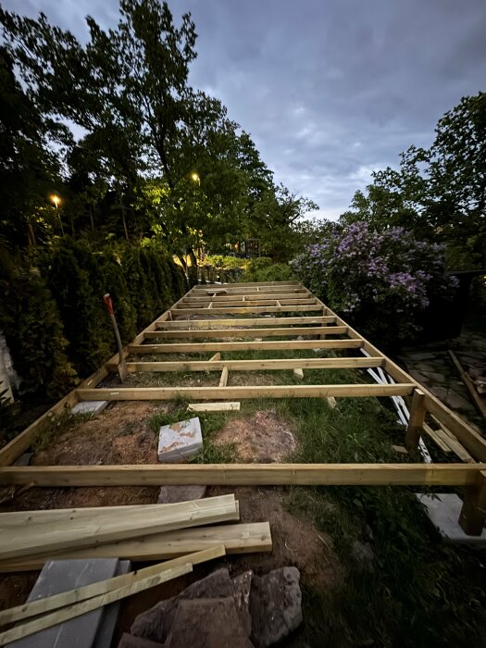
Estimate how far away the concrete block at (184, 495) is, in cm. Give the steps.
Endpoints: (158, 494), (205, 493)
Actual span ≈ 30.2 cm
Span in pixels = √((205 - 158)² + (494 - 493)²) = 47 px
Focal length ≈ 240 px
Distance = focal length × actual span / span in pixels = 240 × 30.2 / 47 = 154.2 cm
